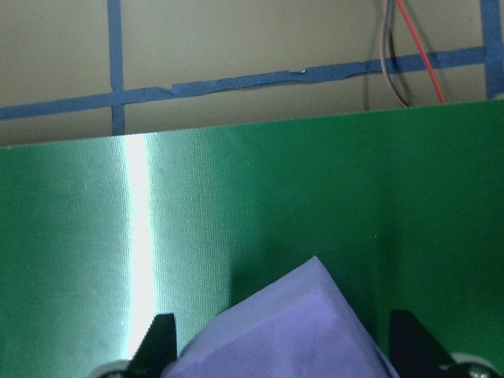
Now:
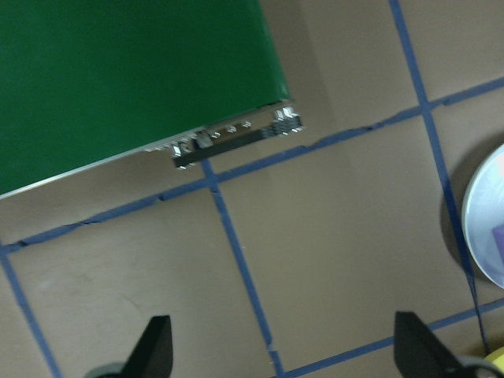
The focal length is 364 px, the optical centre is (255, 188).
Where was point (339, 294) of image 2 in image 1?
out of view
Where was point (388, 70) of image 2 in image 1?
out of view
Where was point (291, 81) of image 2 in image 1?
out of view
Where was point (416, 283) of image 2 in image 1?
out of view
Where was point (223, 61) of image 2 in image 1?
out of view
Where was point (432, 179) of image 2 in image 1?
out of view
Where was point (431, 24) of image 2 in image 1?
out of view
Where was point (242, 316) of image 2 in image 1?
out of view
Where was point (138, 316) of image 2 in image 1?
out of view
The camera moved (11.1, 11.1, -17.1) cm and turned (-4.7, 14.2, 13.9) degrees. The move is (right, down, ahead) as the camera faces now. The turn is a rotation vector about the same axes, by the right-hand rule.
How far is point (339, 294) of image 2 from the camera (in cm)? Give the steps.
Match in image 1: out of view, so can't triangulate
Estimated depth ≈ 43.6 cm
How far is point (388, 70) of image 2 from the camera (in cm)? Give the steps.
Match in image 1: out of view, so can't triangulate
Estimated depth ≈ 41.0 cm
